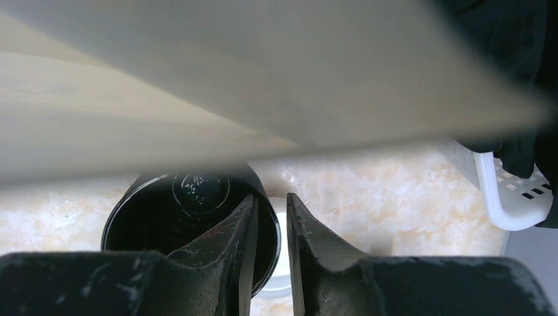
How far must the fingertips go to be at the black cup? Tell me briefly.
7.5 cm, roughly.
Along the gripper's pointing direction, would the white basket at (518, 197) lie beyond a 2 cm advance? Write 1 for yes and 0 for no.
1
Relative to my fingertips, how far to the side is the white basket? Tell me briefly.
Maybe 21.6 cm right.
